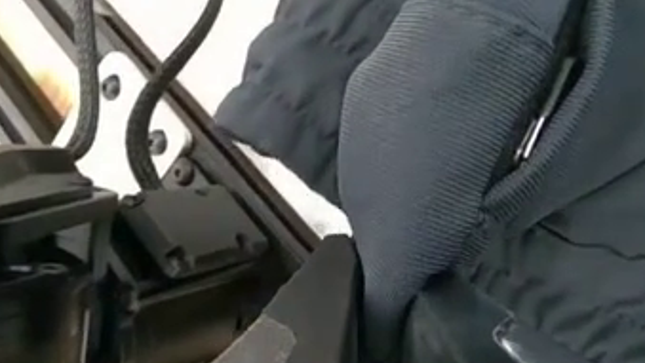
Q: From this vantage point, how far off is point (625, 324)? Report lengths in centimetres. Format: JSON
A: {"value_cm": 14.9}
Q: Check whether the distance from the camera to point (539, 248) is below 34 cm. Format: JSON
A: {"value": true}
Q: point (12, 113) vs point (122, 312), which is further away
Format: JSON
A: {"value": "point (12, 113)"}
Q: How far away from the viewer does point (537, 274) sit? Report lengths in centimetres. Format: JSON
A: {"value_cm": 15.0}
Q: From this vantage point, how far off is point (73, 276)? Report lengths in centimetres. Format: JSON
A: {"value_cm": 10.9}
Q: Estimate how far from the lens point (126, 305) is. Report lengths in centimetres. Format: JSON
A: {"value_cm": 14.8}
